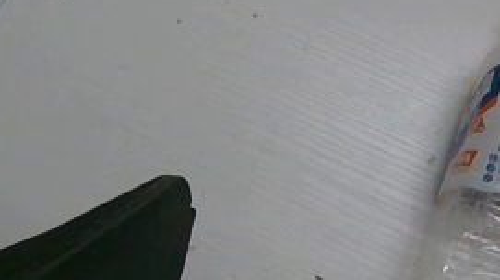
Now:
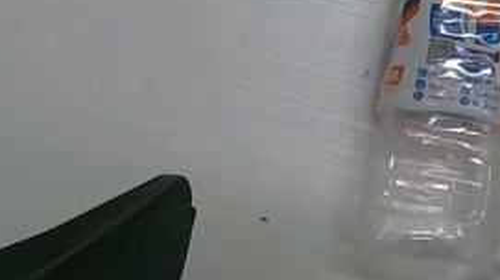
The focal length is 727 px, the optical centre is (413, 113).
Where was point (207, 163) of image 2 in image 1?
[274, 216]
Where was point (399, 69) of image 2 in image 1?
[472, 152]
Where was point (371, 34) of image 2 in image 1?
[441, 124]
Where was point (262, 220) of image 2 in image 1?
[317, 279]
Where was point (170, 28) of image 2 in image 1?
[264, 90]
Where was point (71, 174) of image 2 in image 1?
hidden
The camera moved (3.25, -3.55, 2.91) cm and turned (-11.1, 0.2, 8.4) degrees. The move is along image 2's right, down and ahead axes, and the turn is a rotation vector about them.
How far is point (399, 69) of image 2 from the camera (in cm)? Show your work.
In image 1: (472, 152)
Lens distortion: small
Without the rotation = (472, 152) rotated by (11.1, -0.2, -8.4) degrees = (465, 2)
Parallax in y = 2 - 69 = -67 px
Pixels from centre = 2 - 113 = -111 px
Depth = (focal length * move down - pixels from centre * move ahead) / parallax = (727 * (-3.55) - (-111) * 2.91) / (-67) = (-2580.85 - (-323.01)) / (-67) = -2257.84 / (-67) = 33.7 cm
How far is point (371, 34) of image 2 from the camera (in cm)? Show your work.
In image 1: (441, 124)
Lens distortion: small
Without the rotation = (441, 124) rotated by (11.1, -0.2, -8.4) degrees = (430, -22)
Parallax in x = 430 - 371 = 59 px
Pixels from centre = 430 - 413 = 17 px
Depth = (focal length * move right - pixels from centre * move ahead) / parallax = (727 * 3.25 - 17 * 2.91) / 59 = (2362.75 - 49.47) / 59 = 2313.28 / 59 = 39.2 cm
